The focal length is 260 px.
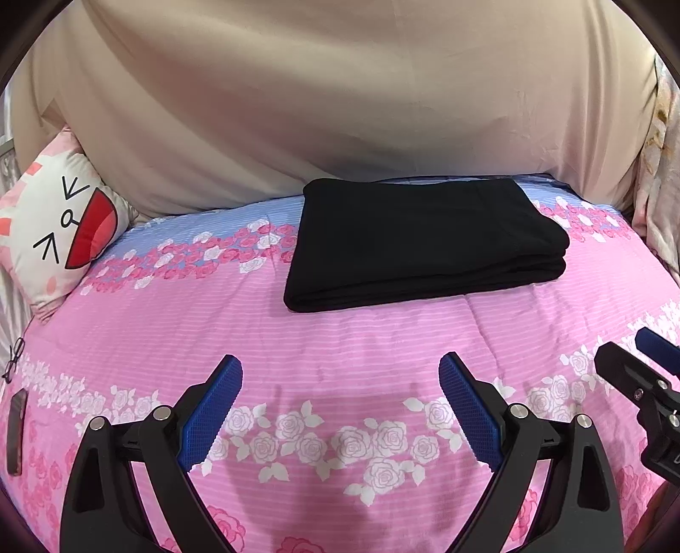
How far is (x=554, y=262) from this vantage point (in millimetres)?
214

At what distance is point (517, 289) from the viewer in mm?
237

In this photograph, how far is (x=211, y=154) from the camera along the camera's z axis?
365 mm

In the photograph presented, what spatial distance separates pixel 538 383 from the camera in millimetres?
155

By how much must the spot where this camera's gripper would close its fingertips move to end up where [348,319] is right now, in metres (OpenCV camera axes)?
(0.005, -0.003, 0.102)

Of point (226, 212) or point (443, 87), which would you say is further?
point (226, 212)

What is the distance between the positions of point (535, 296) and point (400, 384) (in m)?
0.180

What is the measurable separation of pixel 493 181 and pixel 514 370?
259mm

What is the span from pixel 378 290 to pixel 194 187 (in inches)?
16.28

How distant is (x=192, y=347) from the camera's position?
8.81 inches

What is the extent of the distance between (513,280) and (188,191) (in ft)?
1.783

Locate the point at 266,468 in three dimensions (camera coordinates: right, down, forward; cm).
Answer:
(-5.2, 12.5, 13.9)

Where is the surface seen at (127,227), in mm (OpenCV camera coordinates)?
(-548, -141, 488)

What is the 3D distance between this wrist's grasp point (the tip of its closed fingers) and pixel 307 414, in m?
0.075

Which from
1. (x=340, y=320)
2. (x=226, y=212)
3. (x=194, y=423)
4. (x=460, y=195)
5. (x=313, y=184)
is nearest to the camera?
(x=194, y=423)

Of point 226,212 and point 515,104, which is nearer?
point 515,104

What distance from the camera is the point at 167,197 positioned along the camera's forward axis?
1.425ft

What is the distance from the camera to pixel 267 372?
199 millimetres

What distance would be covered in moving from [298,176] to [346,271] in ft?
0.874

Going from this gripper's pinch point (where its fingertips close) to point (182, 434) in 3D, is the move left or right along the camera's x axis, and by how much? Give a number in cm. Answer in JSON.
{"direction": "left", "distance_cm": 4.8}

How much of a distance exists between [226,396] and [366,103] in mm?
344

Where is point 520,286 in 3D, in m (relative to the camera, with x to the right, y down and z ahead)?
(0.191, 0.003, 0.237)

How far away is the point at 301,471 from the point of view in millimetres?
138

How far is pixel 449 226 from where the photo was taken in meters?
0.247

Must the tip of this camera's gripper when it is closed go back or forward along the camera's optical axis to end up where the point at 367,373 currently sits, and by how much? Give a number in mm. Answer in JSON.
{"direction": "forward", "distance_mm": 59}

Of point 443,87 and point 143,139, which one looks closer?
point 443,87

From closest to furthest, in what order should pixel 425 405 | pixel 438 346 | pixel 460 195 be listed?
pixel 425 405 < pixel 438 346 < pixel 460 195
